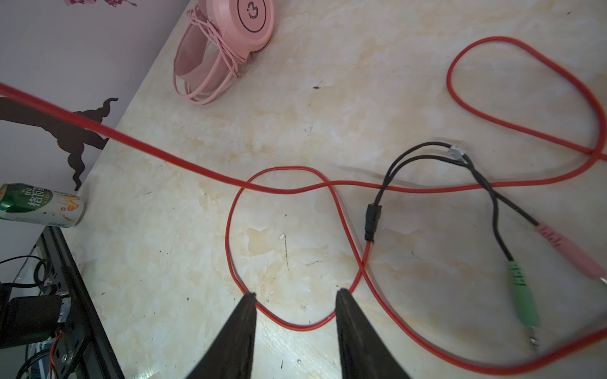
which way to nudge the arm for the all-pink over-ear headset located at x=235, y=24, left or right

left

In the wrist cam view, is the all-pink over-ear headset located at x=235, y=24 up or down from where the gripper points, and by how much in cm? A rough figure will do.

14 cm up

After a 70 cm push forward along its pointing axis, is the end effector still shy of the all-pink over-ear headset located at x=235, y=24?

no

